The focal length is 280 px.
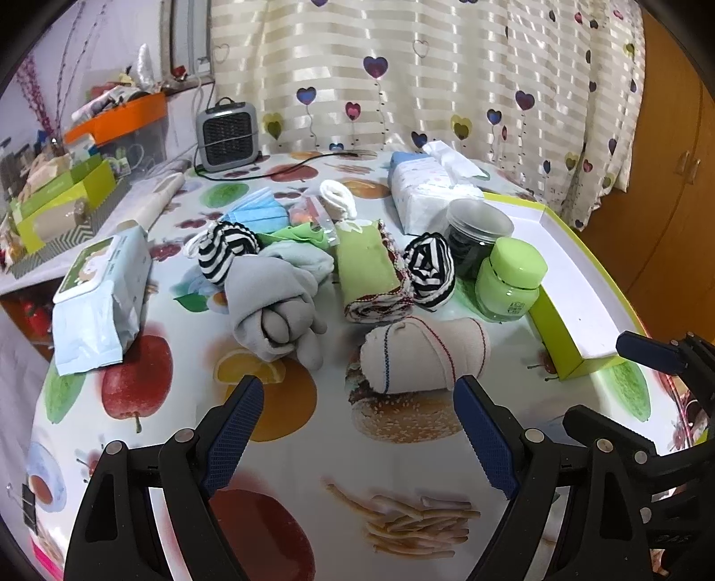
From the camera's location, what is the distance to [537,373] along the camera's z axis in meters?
0.187

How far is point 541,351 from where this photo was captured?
202mm

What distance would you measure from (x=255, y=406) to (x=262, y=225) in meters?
0.169

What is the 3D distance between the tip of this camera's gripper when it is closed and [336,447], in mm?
56

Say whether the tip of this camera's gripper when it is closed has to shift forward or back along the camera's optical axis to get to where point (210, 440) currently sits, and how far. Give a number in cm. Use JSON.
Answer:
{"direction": "back", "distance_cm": 6.2}

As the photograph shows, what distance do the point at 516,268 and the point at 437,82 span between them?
24.69 inches

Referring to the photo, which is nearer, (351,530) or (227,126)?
(351,530)

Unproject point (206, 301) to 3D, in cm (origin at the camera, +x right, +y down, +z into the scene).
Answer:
(-13.5, -0.2, 22.2)

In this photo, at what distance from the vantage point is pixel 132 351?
0.177 meters

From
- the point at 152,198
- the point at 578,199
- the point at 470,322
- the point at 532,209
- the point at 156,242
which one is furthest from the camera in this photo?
the point at 578,199

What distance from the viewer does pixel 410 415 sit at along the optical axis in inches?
6.52

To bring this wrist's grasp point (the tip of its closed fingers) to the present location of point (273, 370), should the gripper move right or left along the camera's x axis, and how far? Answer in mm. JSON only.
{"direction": "left", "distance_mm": 58}

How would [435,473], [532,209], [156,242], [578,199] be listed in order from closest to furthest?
[435,473]
[156,242]
[532,209]
[578,199]

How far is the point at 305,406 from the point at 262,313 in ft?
0.214

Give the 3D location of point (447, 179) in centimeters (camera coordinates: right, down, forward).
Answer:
(9.7, -13.3, 26.3)

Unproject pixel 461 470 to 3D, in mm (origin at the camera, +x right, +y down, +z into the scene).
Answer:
(65, 103, 139)

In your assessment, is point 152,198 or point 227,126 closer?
point 152,198

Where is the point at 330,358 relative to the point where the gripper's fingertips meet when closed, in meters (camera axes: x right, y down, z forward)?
(-0.018, 0.004, 0.062)

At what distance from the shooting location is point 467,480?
0.440ft

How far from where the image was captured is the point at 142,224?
0.273m

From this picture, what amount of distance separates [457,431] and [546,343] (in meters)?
0.123

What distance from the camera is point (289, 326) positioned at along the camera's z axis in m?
0.161

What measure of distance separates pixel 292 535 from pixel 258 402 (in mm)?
86

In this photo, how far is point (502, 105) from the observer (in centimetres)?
53.8

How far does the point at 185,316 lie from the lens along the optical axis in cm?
20.8

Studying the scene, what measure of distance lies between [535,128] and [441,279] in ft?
2.642

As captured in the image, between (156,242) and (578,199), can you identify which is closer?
(156,242)
